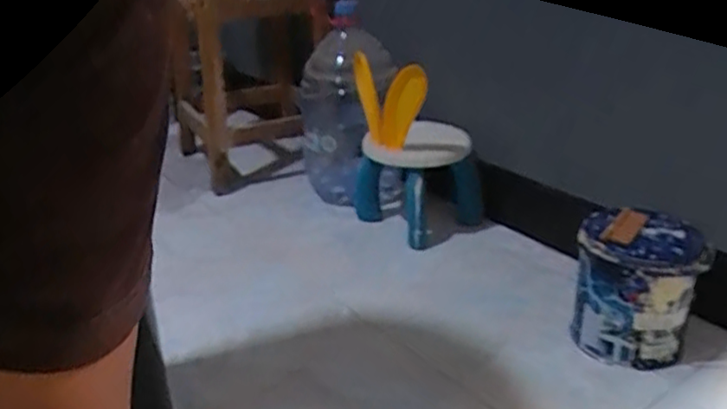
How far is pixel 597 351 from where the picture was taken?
109.2cm

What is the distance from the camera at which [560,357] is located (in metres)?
1.135

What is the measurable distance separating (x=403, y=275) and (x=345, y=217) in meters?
0.267

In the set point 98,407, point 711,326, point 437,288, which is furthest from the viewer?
point 437,288

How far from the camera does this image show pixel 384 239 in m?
1.504

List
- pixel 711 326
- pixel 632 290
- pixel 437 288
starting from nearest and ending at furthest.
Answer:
pixel 632 290 → pixel 711 326 → pixel 437 288

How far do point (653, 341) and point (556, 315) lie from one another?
214mm

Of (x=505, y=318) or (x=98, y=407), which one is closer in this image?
(x=98, y=407)

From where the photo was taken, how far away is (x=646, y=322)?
104.1 cm

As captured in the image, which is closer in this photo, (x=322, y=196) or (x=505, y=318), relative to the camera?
(x=505, y=318)

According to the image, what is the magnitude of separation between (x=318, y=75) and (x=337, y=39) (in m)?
0.105

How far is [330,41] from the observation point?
1.607m

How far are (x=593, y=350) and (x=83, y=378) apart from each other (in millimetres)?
982

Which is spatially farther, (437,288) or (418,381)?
(437,288)

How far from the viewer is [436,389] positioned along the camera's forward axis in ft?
3.443

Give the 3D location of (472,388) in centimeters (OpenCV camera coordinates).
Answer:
(17.0, 28.6, 103.5)

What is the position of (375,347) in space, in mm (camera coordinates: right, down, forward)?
(20, 245, 1149)

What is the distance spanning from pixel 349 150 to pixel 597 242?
0.794 metres

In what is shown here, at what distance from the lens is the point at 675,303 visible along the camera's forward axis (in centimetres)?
100.4

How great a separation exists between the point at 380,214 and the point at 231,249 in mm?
406

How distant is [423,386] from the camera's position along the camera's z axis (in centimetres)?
105.5

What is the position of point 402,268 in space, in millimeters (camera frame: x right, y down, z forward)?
(86, 138, 1450)

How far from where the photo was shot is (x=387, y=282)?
57.08 inches
